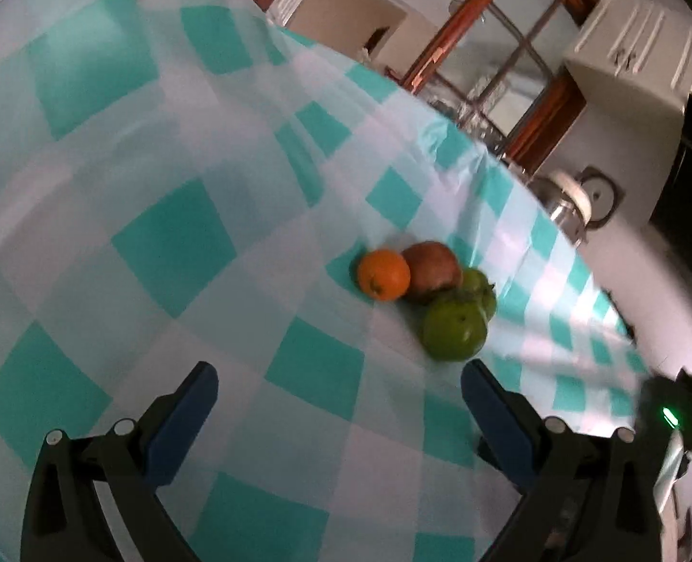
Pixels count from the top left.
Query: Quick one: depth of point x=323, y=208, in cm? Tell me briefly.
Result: 20.7 cm.
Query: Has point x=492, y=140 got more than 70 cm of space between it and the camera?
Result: yep
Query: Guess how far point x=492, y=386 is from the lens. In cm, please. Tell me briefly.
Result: It's 8.5 cm away.
